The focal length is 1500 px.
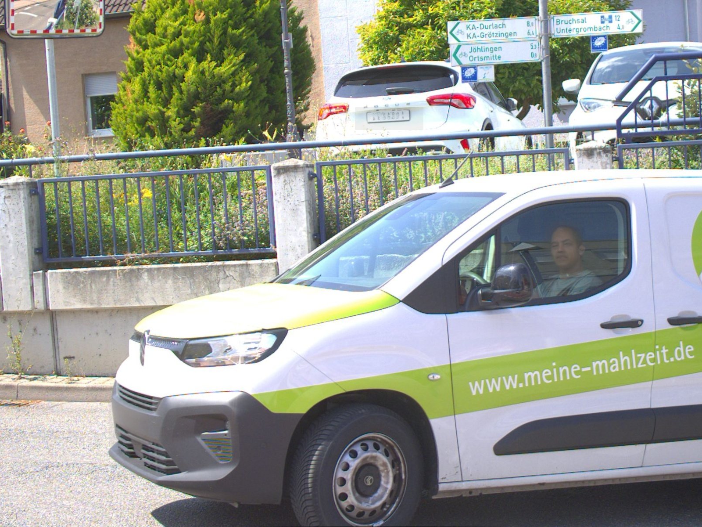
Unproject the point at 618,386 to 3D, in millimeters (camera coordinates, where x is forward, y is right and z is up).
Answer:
(7349, 1309, -597)

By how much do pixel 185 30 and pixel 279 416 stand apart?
2298 cm

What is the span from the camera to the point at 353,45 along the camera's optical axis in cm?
3347

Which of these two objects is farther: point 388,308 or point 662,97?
point 662,97

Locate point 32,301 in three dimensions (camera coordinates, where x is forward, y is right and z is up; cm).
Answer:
(1333, -282, -34)

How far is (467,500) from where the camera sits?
24.6 feet

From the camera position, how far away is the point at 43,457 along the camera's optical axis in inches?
388

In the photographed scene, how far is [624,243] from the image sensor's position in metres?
7.87

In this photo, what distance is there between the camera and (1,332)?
44.5 ft

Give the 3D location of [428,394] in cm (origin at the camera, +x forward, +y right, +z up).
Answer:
(701, 36, -61)

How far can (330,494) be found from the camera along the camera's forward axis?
6.92 metres

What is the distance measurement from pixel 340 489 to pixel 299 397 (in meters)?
0.48

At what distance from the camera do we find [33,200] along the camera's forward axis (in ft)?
43.6

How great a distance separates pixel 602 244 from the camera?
7.94 meters

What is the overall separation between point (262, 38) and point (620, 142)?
15.4m

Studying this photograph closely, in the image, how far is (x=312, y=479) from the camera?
6.80 m

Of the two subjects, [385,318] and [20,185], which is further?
[20,185]

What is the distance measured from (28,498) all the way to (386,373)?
254 centimetres

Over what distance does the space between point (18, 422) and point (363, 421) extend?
16.4ft

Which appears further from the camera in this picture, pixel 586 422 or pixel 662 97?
pixel 662 97

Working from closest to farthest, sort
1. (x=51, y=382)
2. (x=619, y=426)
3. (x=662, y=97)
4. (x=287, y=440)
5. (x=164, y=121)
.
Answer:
(x=287, y=440) → (x=619, y=426) → (x=51, y=382) → (x=662, y=97) → (x=164, y=121)

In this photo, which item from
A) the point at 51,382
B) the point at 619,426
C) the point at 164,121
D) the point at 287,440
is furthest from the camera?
the point at 164,121

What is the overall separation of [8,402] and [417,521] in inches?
266
